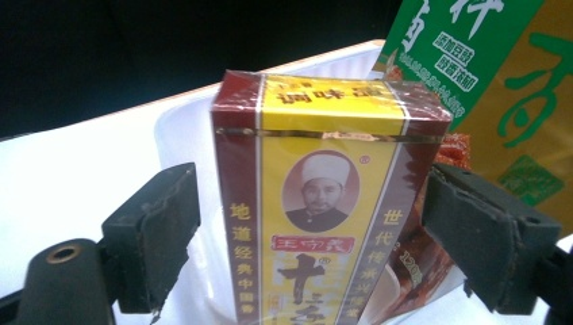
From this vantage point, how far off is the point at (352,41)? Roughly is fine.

Roughly 58in

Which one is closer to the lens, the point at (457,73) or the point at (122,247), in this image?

The point at (122,247)

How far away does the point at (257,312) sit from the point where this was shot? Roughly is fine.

Roughly 5in

